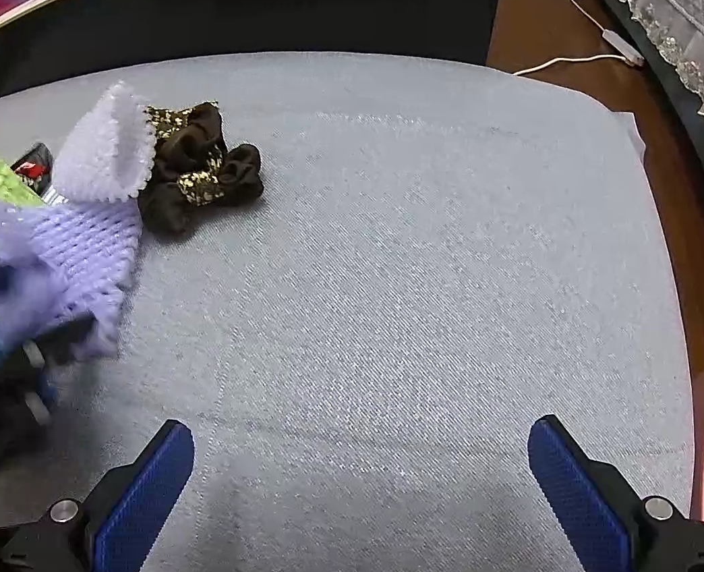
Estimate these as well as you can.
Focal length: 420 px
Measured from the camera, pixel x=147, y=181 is one hundred eighty-seven millimetres away.
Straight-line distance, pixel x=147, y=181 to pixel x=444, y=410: one hundred seventy-seven millimetres.
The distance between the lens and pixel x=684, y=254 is five hundred forty-six millimetres.
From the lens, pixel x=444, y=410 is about one hundred sixty-one millimetres away.
